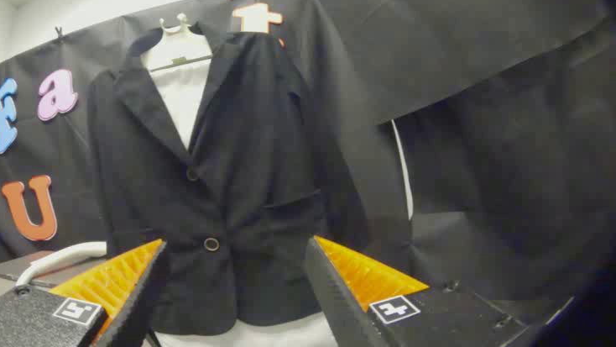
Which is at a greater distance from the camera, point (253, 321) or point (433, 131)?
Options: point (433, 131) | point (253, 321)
point (433, 131)

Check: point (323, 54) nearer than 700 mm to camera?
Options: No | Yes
No

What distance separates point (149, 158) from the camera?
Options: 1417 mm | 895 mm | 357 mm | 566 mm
357 mm

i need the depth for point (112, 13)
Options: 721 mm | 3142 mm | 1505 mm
721 mm

